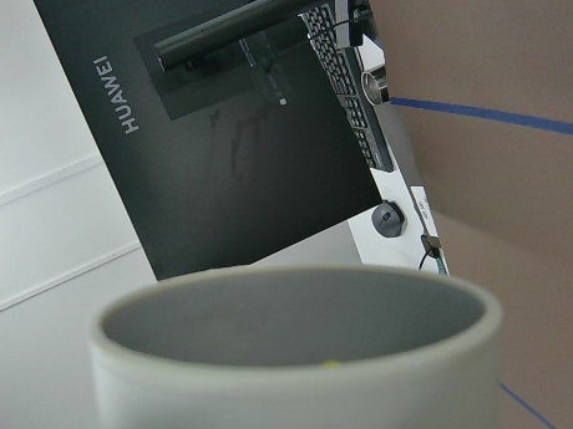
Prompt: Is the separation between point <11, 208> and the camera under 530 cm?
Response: Yes.

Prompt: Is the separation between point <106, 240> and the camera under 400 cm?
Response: Yes.

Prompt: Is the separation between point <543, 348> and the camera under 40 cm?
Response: No.

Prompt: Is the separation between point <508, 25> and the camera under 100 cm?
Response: Yes.

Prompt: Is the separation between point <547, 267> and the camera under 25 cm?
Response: No.

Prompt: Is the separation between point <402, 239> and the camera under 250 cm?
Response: Yes.

